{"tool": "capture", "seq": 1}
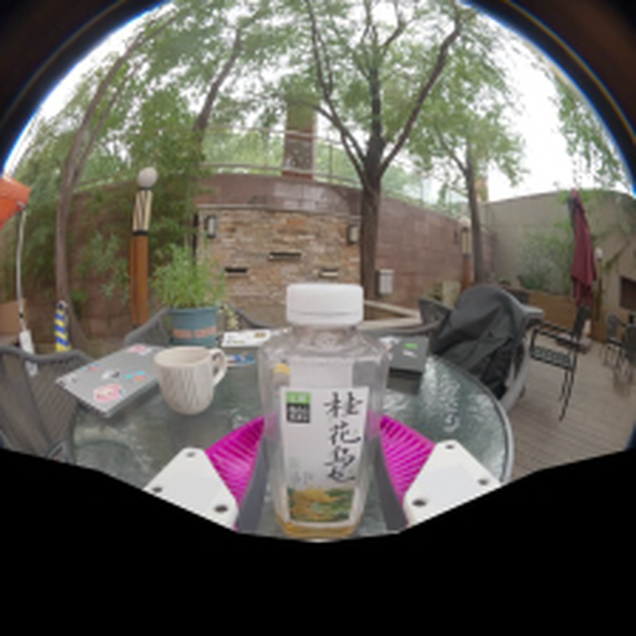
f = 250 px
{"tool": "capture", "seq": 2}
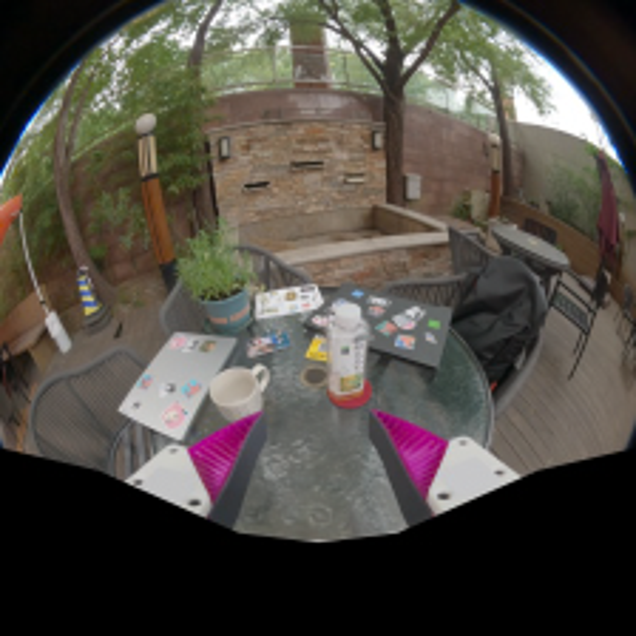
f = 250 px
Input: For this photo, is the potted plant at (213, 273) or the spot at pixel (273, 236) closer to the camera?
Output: potted plant at (213, 273)
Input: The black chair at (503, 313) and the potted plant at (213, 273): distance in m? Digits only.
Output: 0.83
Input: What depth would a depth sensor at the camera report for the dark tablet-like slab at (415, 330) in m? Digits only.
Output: 0.59
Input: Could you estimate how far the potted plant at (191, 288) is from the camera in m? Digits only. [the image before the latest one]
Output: 0.57
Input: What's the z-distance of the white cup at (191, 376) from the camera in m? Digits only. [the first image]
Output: 0.29
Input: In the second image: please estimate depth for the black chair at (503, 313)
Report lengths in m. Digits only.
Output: 0.60
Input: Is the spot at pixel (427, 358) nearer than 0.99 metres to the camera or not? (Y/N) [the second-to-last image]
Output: Y
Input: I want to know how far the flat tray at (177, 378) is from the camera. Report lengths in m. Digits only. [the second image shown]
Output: 0.50
